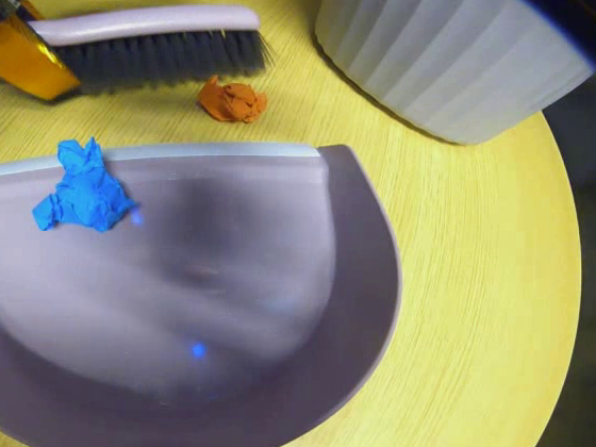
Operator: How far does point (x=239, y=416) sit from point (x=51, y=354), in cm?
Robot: ~9.2 centimeters
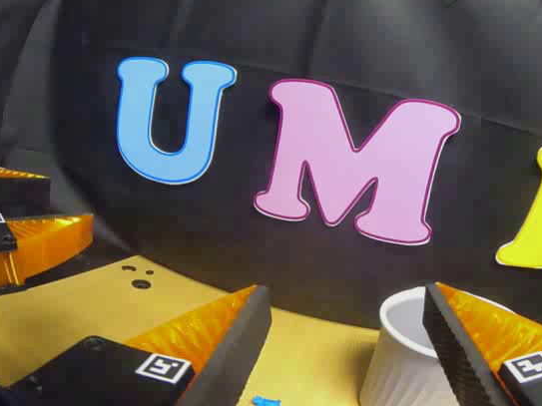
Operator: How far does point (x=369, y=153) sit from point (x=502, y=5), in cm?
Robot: ~42.0 centimeters
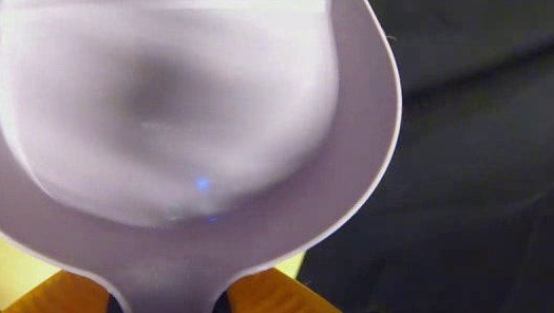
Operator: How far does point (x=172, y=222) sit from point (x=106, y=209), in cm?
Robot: ~3.2 centimeters
